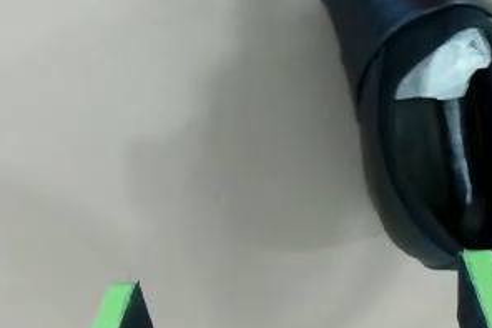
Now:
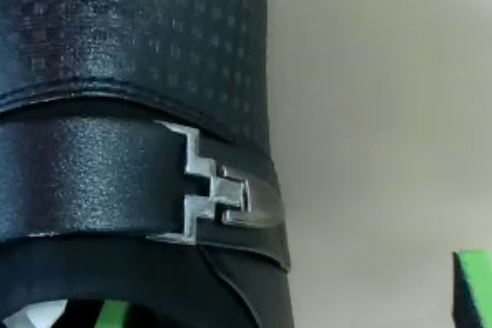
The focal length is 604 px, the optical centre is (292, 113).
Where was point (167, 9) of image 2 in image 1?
out of view
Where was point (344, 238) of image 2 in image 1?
hidden
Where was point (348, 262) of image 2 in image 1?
out of view
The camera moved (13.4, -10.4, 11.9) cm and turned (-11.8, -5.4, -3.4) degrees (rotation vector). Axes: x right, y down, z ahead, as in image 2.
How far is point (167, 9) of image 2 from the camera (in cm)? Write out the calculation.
Same point in image 1: out of view, so can't triangulate
Depth by eye ≈ 12.1 cm
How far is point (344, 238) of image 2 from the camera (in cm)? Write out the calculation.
Same point in image 1: hidden, so can't triangulate
Depth by eye ≈ 21.2 cm
